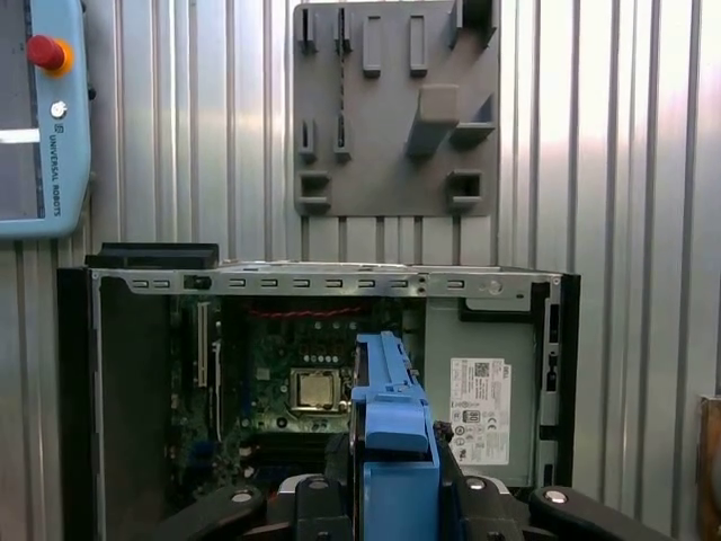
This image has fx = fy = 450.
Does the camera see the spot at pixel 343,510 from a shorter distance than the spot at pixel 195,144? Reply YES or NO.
YES.
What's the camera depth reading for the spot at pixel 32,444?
49.7 cm.
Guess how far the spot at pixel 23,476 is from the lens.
50.0 cm.
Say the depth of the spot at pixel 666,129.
45.1 cm.
